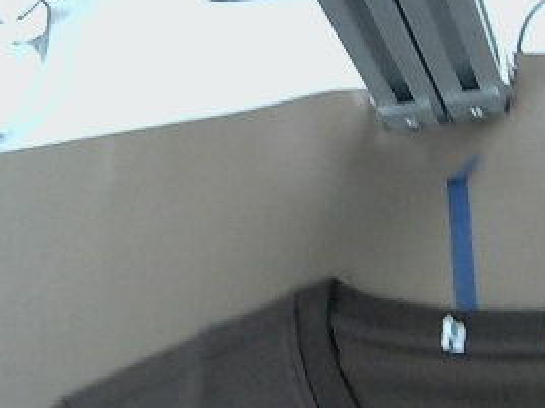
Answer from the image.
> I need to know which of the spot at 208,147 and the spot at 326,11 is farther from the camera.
The spot at 208,147
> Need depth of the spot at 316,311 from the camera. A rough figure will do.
46 centimeters
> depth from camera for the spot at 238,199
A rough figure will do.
51 centimeters
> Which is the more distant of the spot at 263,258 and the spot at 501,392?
The spot at 263,258
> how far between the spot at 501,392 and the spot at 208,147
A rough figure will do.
21 centimeters
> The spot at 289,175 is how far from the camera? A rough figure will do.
50 centimeters
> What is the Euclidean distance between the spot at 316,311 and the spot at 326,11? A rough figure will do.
15 centimeters
